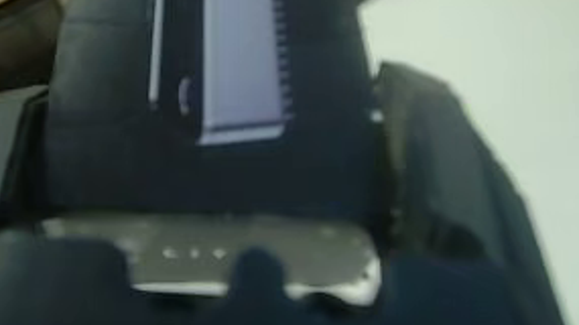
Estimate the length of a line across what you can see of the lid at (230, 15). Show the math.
True size ≈ 5.1 cm
Edges: (67, 7), (355, 22)
Apparent size = √((355 − 67)² + (22 − 7)²) = 288 px
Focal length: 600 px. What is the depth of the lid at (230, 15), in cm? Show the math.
Distance = focal length × true size / apparent size = 600 × 5.1 / 288 = 10.6 cm
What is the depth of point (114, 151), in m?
0.091
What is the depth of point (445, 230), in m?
0.073
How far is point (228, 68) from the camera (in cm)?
10.0
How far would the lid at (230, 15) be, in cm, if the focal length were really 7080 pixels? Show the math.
Distance = focal length × true size / apparent size = 7080 × 5.1 / 288 = 125.4 cm
